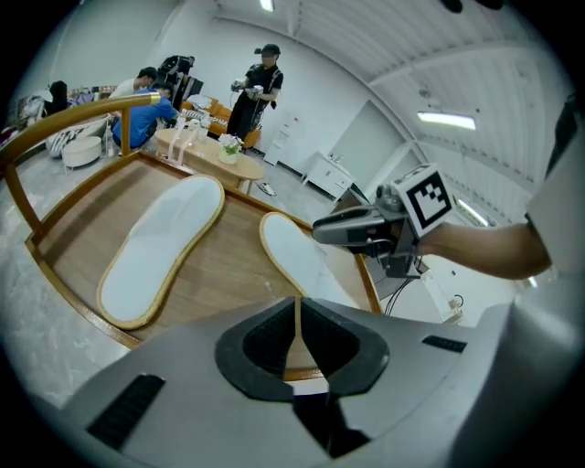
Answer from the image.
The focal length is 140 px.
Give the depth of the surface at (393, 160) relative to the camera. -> About 297.3cm from the camera.
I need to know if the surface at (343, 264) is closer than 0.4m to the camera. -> yes
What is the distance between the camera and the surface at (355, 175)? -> Depth: 336.0cm.
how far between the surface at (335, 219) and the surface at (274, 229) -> They're about 11.4cm apart.
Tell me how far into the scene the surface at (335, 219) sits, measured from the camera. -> 22.9cm or so.
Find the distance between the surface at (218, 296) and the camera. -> The depth is 15.4cm.
